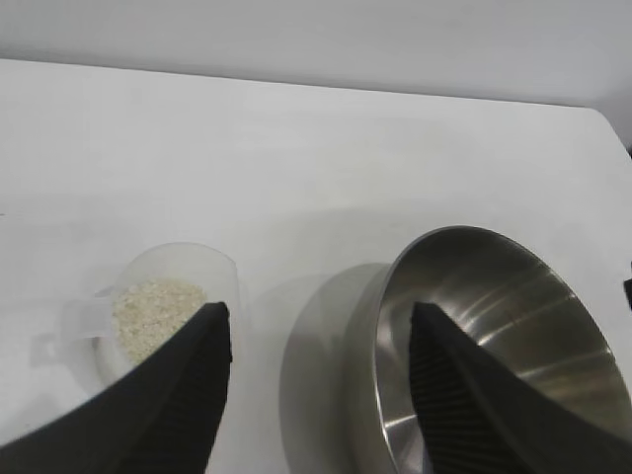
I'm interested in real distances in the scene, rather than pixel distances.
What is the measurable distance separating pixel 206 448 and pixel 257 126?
1.187 feet

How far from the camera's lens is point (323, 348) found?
1.197 feet

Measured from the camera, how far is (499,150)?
593 mm

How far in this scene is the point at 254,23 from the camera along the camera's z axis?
1.359 feet

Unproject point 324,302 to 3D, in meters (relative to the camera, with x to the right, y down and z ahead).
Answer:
(0.001, 0.060, 0.385)

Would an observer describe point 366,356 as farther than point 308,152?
No

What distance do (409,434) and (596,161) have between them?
0.50 meters

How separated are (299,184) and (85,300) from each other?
19.4 cm

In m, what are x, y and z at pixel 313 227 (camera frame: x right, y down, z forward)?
(-0.008, 0.004, 0.416)

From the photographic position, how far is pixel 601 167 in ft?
2.21

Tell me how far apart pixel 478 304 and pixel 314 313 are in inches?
5.15

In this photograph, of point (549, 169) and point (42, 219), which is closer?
point (42, 219)

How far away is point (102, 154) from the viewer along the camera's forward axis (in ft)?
1.16

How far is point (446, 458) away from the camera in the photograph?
9.7 cm

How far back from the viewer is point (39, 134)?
33.8 cm

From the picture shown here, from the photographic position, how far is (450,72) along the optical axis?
0.57 m

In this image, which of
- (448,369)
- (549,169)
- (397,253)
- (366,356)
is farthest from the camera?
(549,169)

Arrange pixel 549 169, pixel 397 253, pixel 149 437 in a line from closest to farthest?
pixel 149 437
pixel 397 253
pixel 549 169

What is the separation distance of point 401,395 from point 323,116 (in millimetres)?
265

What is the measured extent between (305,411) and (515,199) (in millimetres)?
347

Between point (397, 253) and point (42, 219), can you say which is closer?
point (42, 219)

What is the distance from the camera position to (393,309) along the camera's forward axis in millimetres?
396

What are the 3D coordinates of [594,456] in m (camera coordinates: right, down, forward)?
(0.034, 0.029, 0.065)
